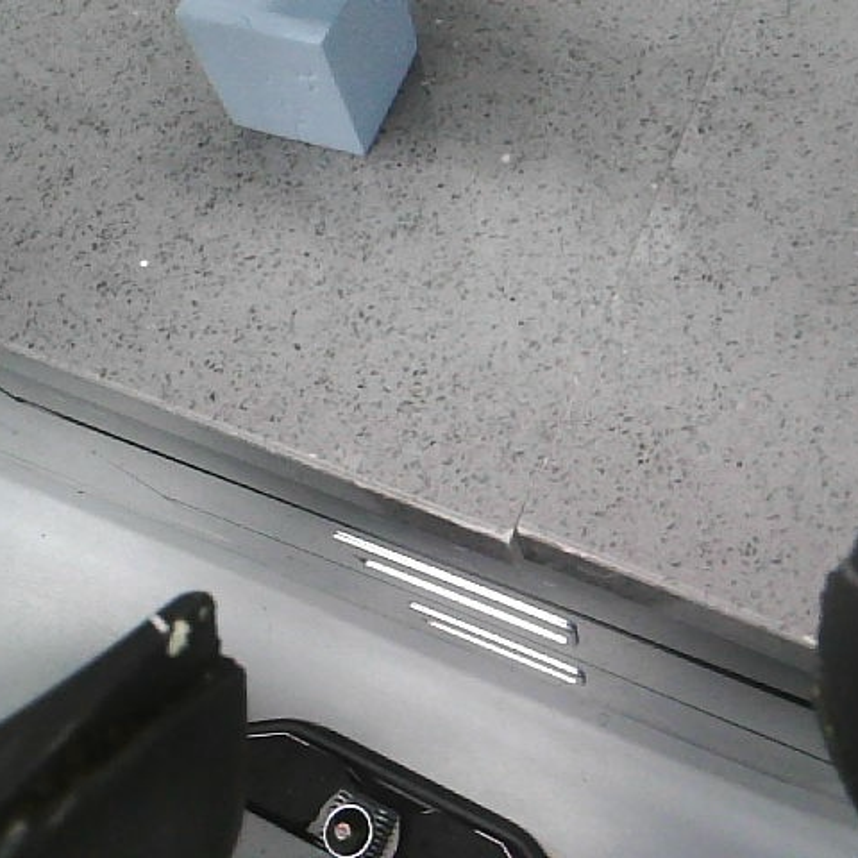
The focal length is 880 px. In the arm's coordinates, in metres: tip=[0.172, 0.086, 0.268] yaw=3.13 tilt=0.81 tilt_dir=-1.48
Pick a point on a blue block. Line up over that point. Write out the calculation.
Blue block: pixel (301, 70)
Spot straight below the gripper: (587, 751)
Offset right in the picture: about -0.087 m
Offset up in the picture: about 0.226 m
Picture right, in the arm's axes = (cos(yaw), sin(yaw)) = (cos(3.13), sin(3.13)) = (-1.000, 0.012)
Picture up, in the arm's axes = (-sin(yaw), cos(yaw)) = (-0.012, -1.000)
Move = offset right * picture right + offset up * picture up = -0.087 * (-1.000, 0.012) + 0.226 * (-0.012, -1.000) = (0.084, -0.227) m
Target = tip + move = (0.172, 0.086) + (0.084, -0.227) = (0.256, -0.141) m
Length of the move = sqrt(0.084^2 + (-0.227)^2) = 0.242 m
Lined up before moving (within 0.02 m)? 0.242 >= 0.02, so no
